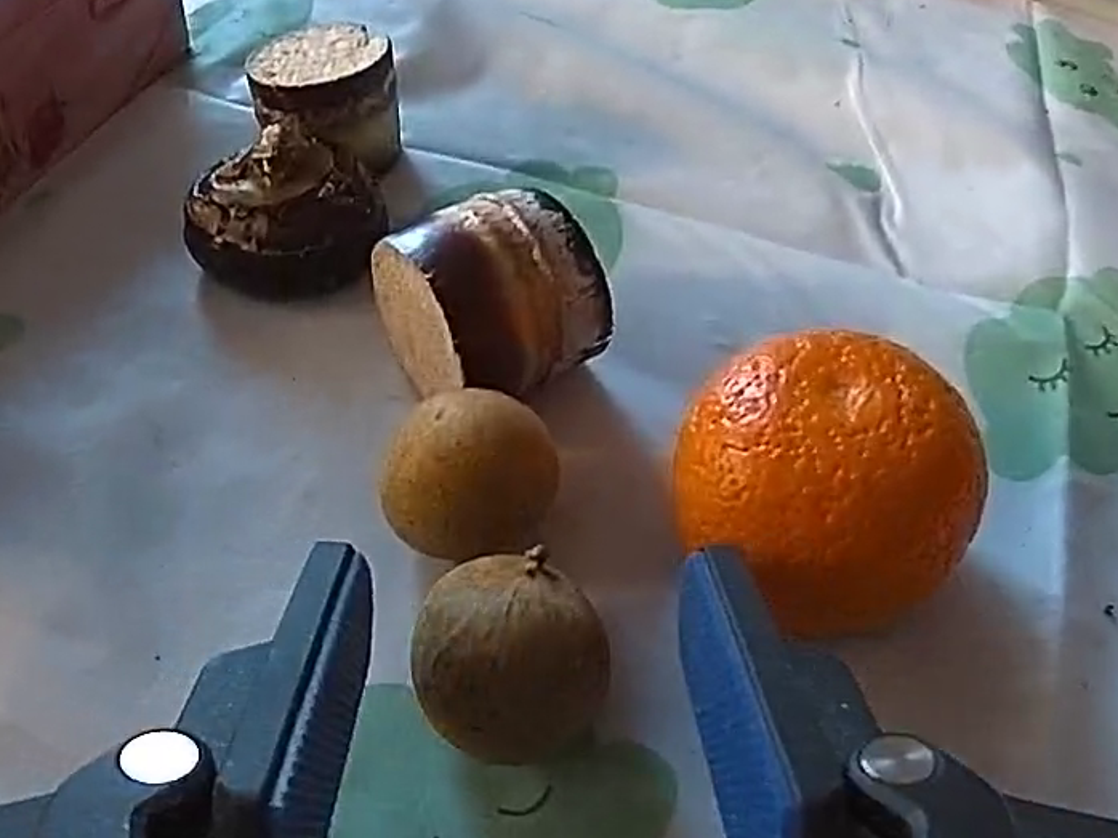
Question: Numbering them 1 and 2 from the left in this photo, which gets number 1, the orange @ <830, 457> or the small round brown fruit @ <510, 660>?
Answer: the small round brown fruit

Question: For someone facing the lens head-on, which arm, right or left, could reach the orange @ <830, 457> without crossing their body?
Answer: left

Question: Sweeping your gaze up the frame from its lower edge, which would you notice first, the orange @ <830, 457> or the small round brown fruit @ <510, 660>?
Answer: the small round brown fruit

